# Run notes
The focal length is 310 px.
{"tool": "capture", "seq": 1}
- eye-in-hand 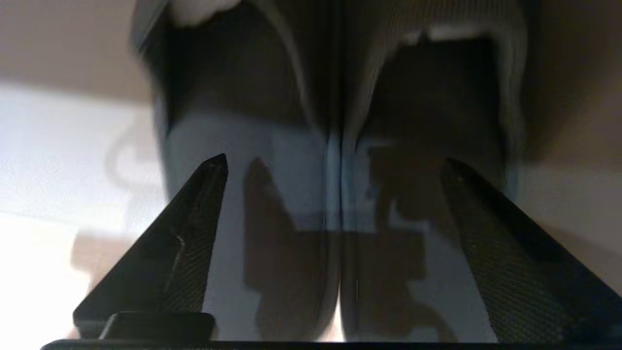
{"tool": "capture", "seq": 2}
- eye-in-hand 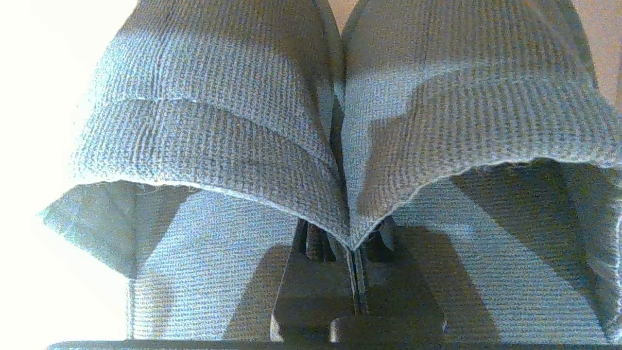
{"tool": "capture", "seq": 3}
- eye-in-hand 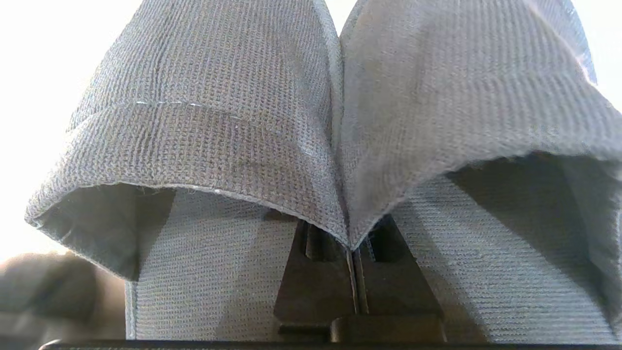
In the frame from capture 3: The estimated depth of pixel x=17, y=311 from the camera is 43 cm.
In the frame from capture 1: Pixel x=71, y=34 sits 16 cm from the camera.
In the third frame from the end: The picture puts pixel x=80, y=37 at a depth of 16 cm.
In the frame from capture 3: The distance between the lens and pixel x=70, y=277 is 46 cm.
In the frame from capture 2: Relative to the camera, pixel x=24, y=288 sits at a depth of 26 cm.
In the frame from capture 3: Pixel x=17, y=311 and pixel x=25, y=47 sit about 36 cm from each other.
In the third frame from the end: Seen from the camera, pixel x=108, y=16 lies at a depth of 17 cm.
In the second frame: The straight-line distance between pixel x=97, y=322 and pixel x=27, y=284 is 7 cm.
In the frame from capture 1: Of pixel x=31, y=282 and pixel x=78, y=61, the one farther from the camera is pixel x=31, y=282.
